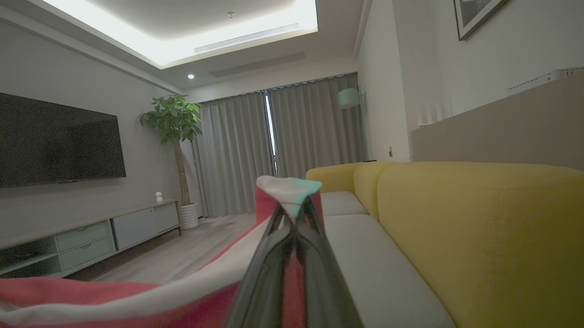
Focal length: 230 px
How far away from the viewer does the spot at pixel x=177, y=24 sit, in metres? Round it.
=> 2.5 metres
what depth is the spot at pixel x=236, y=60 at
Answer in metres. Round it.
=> 3.2 metres
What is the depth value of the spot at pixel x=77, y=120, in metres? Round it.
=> 2.1 metres
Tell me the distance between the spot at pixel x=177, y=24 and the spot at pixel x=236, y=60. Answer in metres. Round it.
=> 0.8 metres
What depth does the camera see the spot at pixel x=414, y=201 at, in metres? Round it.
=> 0.8 metres
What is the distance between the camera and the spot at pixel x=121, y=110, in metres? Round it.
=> 2.6 metres
